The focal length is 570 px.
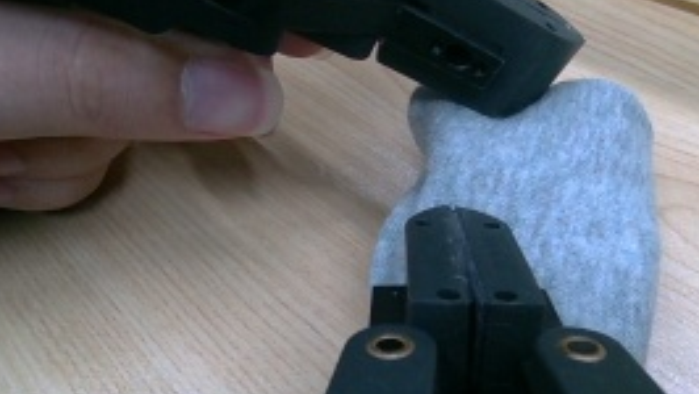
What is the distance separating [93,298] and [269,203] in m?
0.048

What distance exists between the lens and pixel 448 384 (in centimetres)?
7.3

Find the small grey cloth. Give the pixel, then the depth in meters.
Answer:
(558, 206), 0.093 meters

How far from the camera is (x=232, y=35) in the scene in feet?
0.316

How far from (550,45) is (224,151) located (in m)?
0.098

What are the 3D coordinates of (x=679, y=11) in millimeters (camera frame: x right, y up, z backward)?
(108, 61, -181)

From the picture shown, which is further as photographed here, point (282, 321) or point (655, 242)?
point (282, 321)

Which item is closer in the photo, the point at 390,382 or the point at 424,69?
the point at 390,382

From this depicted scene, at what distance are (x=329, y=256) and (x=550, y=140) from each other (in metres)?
0.061

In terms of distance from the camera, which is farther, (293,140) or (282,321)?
(293,140)

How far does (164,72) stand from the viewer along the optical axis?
10.6 cm

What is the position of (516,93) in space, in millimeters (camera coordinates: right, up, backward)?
(31, 19, -106)

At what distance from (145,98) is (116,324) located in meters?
0.058

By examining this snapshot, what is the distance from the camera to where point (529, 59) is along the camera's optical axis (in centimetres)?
10.9

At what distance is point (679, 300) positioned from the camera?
0.378ft

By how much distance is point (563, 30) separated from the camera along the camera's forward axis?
11.3 centimetres

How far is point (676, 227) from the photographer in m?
0.128

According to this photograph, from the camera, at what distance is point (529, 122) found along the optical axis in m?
0.106
